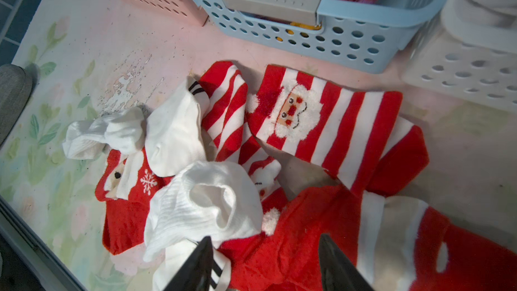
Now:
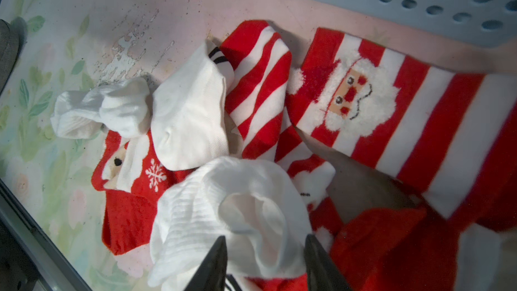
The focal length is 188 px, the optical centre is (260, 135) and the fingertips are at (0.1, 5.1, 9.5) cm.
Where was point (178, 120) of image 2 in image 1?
[166, 137]
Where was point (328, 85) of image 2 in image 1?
[276, 104]
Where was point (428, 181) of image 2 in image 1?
[338, 166]
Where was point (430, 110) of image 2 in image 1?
[341, 117]
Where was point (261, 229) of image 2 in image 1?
[222, 207]
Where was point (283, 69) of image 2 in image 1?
[241, 95]
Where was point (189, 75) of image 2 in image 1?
[174, 103]
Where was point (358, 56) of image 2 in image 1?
[295, 83]
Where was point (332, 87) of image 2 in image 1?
[279, 106]
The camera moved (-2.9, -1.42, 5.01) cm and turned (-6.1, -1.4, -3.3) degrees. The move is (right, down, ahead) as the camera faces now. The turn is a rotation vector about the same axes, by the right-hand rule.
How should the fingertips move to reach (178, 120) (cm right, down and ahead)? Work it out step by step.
In image 1: (166, 137)
Lens distortion: small
With the camera's turn undone = (166, 137) rotated by (6.1, 1.4, 3.3) degrees = (172, 112)
Disparity in y = 112 - 120 = -8 px, too small to triangulate
Estimated depth ~ 16.1 cm
Right of the camera = (x - centre x) * depth / focal length = (178 - 260) * 16.1 / 188 = -7.0 cm
Down from the camera = (y - centre y) * depth / focal length = (120 - 135) * 16.1 / 188 = -1.3 cm
Offset = (right, down, depth) - fingertips = (-7.0, -1.3, 16.1) - (0.1, 5.1, 9.5) = (-7.1, -6.4, 6.6) cm
Would the fingertips close on that exact spot? no
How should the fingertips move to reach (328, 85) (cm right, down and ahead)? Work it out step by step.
In image 1: (276, 104)
Lens distortion: small
With the camera's turn undone = (276, 104) rotated by (6.1, 1.4, 3.3) degrees = (283, 84)
Disparity in x = 283 - 328 = -45 px
Pixels from centre = 283 - 260 = 23 px
Depth = (focal length * move right - pixels from centre * move ahead) / disparity = (188 * (-2.9) - 23 * 5.01) / (-45) = (-545.2 - 115.23) / (-45) = -660.43 / (-45) = 14.7 cm
Right of the camera ~ 5.3 cm
Down from the camera ~ -3.7 cm
Offset = (right, down, depth) - fingertips = (5.3, -3.7, 14.7) - (0.1, 5.1, 9.5) = (5.2, -8.8, 5.2) cm
Would the fingertips close on that exact spot? no
